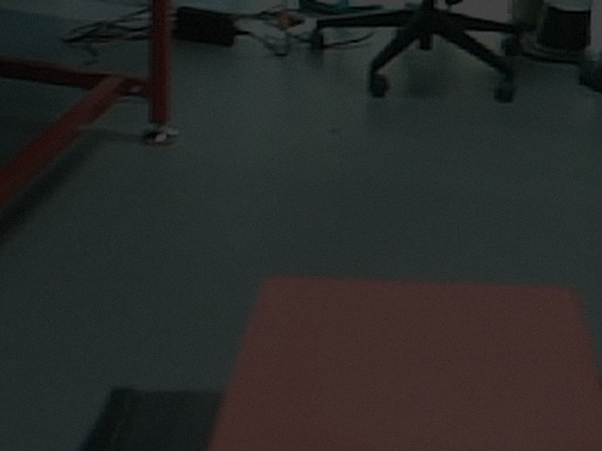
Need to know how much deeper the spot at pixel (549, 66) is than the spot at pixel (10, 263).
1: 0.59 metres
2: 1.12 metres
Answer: 2
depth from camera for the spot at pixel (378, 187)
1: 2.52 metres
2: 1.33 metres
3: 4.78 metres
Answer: 1
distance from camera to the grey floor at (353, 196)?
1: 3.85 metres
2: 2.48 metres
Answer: 2
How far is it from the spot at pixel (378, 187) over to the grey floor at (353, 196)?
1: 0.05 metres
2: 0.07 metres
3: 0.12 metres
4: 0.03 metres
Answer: 2
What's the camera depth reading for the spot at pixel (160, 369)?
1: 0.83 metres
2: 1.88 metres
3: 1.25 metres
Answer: 2
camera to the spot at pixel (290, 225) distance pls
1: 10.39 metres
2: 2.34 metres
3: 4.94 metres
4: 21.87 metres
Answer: 2
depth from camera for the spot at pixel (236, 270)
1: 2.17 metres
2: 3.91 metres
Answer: 1
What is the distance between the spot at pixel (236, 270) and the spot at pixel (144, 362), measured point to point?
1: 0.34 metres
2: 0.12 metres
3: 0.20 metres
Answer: 1
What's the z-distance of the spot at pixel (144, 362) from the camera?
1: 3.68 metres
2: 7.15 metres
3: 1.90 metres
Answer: 3
